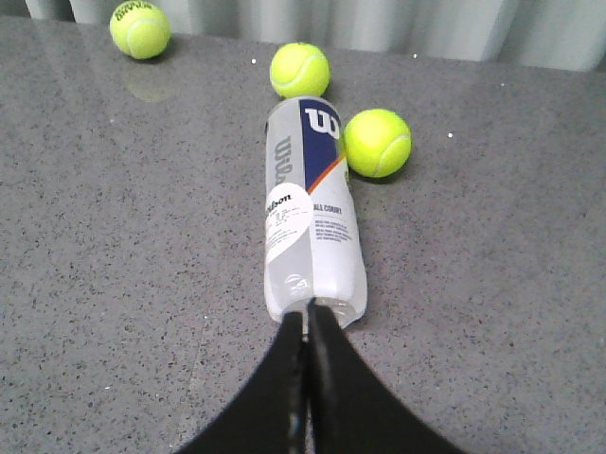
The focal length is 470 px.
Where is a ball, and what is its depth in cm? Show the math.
Pixel: (139, 27)
Edge pixels: (110, 30), (169, 30)
Size in the image = 169 - 110 = 59 px
Physical size ≈ 6.7 cm
Distance = focal length * physical size / size in the image = 470 * 6.7 / 59 = 53.4 cm
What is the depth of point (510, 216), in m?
0.443
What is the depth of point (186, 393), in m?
0.321
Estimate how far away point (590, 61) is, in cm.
62.3
